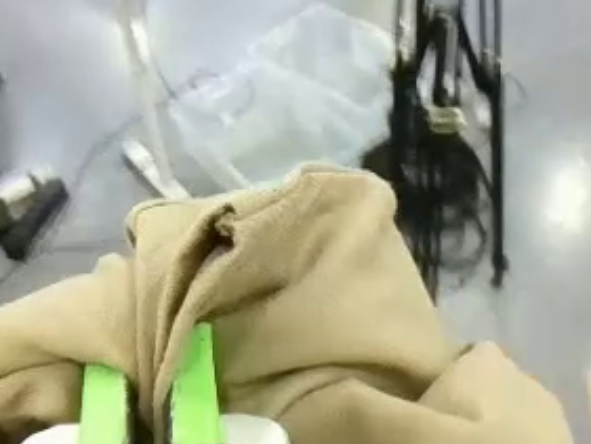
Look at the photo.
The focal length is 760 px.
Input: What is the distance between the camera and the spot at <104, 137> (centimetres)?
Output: 246.3cm
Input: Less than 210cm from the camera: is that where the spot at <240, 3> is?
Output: Nope
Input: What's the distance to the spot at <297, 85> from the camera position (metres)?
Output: 2.368m
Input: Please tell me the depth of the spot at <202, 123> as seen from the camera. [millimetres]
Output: 2346mm
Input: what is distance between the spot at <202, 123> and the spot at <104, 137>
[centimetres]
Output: 36.6cm
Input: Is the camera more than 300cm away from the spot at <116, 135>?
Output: Nope
